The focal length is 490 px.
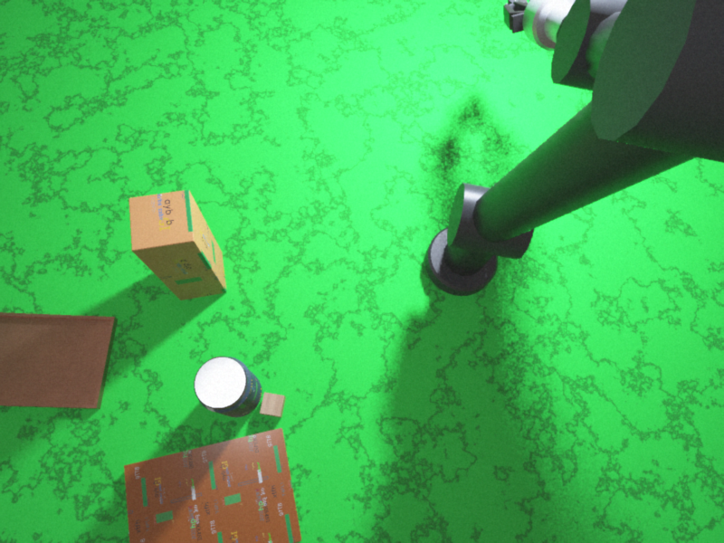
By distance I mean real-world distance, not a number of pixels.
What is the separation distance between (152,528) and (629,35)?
74.6 centimetres

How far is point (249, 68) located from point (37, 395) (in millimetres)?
664

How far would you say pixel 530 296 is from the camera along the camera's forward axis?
2.704 feet

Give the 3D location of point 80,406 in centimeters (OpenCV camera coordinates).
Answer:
(-40.3, 19.4, 70.3)

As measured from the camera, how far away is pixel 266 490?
0.682 m

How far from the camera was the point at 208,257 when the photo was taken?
672 mm

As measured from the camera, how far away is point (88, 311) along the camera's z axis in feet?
2.500

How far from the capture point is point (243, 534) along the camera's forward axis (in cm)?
66.2

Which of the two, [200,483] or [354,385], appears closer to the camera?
[200,483]

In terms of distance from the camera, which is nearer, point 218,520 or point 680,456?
point 218,520

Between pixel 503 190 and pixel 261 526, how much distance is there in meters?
0.539

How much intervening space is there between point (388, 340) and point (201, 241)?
0.326 metres

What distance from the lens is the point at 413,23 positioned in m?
1.006

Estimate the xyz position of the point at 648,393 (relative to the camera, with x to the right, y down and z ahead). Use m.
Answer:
(0.458, 0.195, 0.783)

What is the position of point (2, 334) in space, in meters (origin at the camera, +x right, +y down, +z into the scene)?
(-0.542, 0.095, 0.738)

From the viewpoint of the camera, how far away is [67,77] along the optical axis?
0.903m

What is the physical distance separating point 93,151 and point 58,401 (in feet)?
1.392

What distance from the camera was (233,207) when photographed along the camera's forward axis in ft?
2.753

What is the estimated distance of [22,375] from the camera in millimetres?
721

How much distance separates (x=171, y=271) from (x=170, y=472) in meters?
0.280
